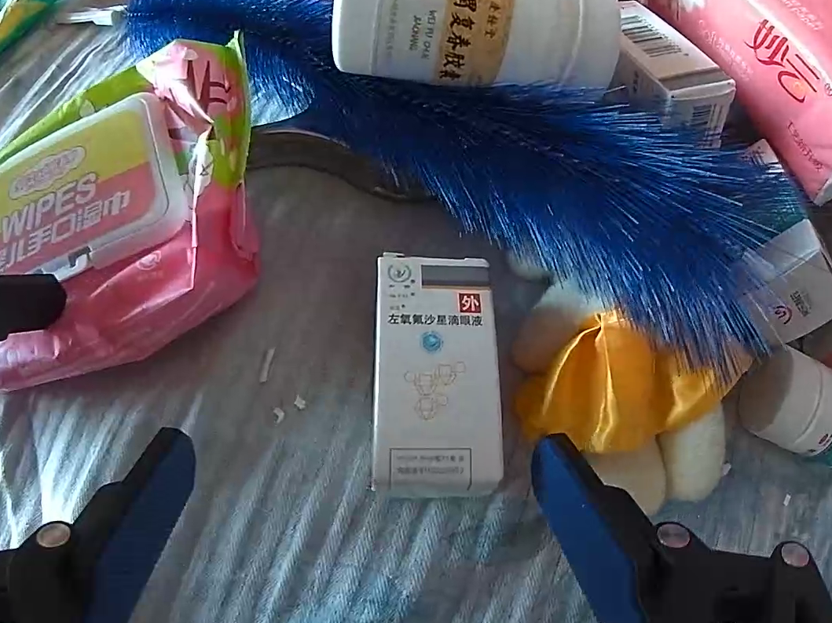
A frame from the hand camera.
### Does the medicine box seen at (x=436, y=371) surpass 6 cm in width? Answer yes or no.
no

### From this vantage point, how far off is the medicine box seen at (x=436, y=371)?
11.6 cm

